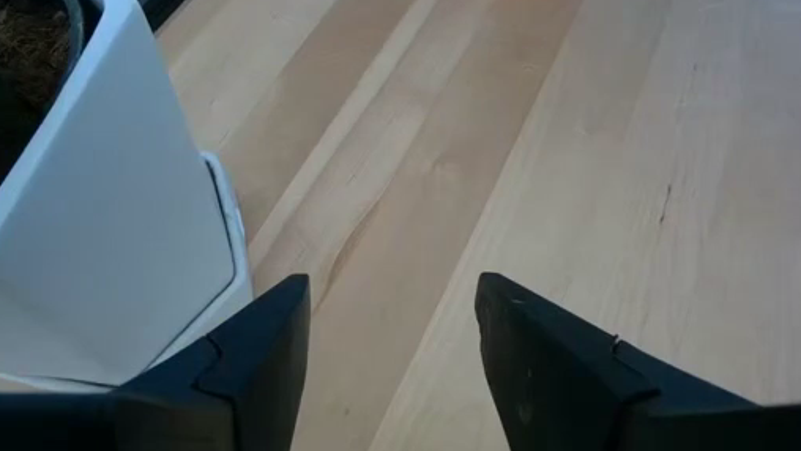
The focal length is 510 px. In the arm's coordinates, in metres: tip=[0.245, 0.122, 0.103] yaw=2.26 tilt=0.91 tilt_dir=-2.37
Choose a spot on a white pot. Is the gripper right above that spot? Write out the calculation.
White pot: pixel (90, 275)
Spot straight below the gripper: (407, 406)
Error right in the picture ~ -0.082 m
Error up in the picture ~ 0.016 m
Picture right, in the arm's axes = (cos(yaw), sin(yaw)) = (cos(2.26), sin(2.26)) = (-0.636, 0.772)
Picture up, in the arm's axes = (-sin(yaw), cos(yaw)) = (-0.772, -0.636)
Move = error right * picture right + error up * picture up = -0.082 * (-0.636, 0.772) + 0.016 * (-0.772, -0.636) = (0.040, -0.073) m
Goal = tip + move = (0.245, 0.122) + (0.040, -0.073) = (0.285, 0.049) m
Length of the move = sqrt(0.040**2 + (-0.073)**2) = 0.083 m
Lined up (within 0.02 m)? 0.083 >= 0.02, so no
